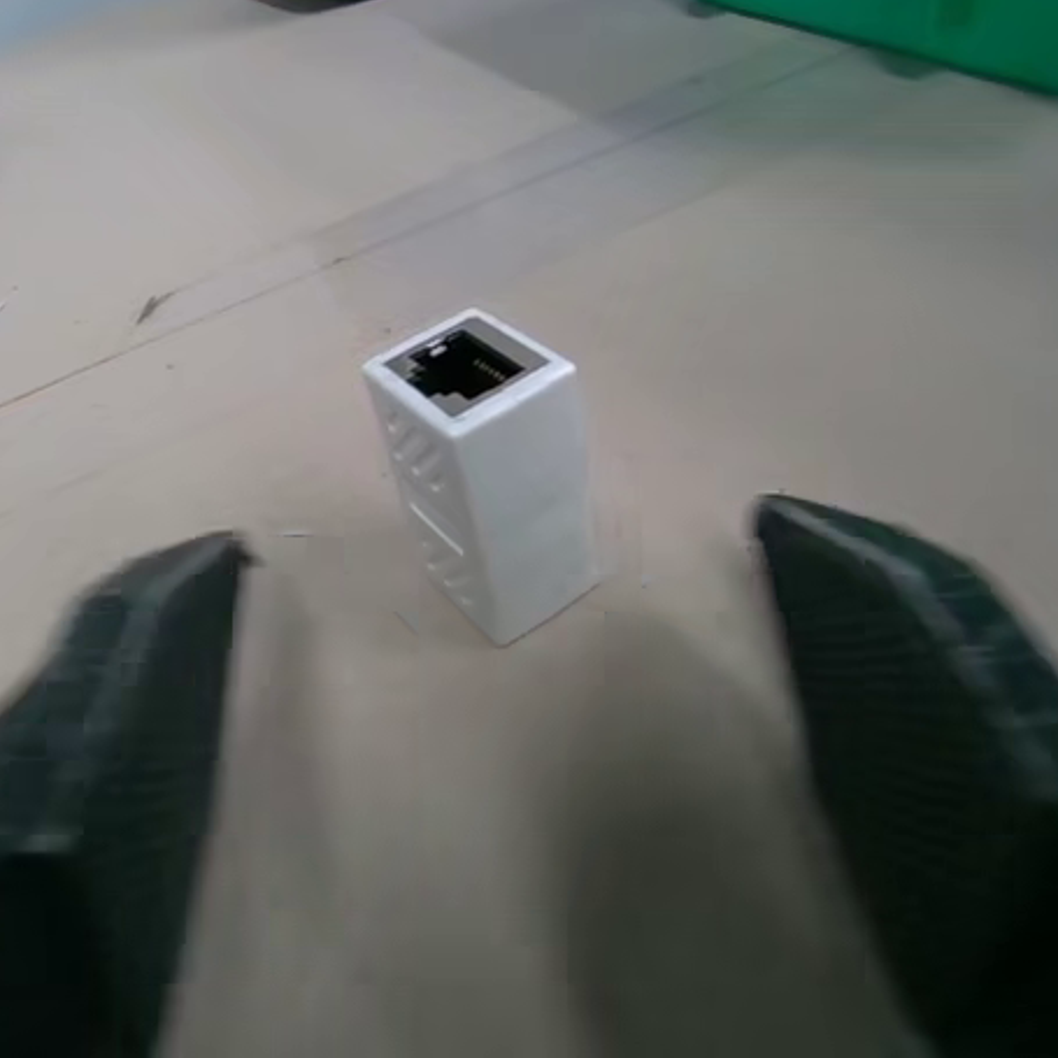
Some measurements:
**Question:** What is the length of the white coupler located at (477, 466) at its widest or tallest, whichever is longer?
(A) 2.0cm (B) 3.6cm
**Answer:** (B)

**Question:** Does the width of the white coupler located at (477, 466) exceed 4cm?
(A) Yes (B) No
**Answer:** (B)

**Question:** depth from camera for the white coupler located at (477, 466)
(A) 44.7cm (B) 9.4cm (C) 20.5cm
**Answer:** (B)

